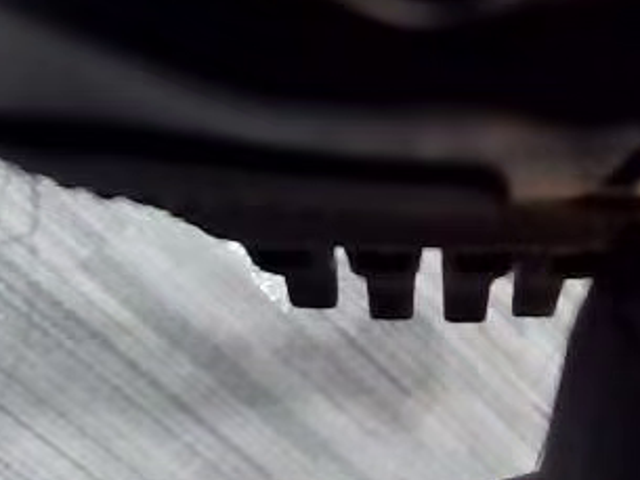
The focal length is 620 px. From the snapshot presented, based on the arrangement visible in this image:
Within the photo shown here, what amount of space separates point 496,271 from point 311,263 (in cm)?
3.0

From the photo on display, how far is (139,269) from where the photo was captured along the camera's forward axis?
70.1 centimetres

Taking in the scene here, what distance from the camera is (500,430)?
828 mm

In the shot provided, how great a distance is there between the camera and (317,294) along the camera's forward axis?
0.366ft

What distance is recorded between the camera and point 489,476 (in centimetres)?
78.6

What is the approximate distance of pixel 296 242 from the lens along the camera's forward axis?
0.080 m

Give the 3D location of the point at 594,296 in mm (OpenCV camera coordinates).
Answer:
(26, 5, 57)

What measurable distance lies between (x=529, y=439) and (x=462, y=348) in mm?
169

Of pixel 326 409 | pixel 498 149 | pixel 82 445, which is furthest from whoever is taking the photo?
pixel 326 409

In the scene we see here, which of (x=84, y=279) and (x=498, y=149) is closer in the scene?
(x=498, y=149)

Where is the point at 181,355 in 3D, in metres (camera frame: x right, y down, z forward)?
(-0.141, 0.122, 0.677)

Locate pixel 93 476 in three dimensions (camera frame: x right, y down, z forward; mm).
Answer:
(-203, 217, 590)

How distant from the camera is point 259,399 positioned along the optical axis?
2.273 feet

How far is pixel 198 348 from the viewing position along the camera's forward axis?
68.9 centimetres

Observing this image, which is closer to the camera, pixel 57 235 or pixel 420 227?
pixel 420 227

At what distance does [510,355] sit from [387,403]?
24.8 cm

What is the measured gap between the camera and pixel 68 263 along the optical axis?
2.205 feet

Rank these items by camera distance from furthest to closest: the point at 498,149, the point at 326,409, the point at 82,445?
the point at 326,409 → the point at 82,445 → the point at 498,149

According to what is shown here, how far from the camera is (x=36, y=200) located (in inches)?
27.12

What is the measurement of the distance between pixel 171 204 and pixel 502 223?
3.3 centimetres

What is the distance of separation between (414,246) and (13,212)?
0.669 m

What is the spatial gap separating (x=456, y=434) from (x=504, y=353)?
0.549 ft

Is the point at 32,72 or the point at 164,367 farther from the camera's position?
the point at 164,367
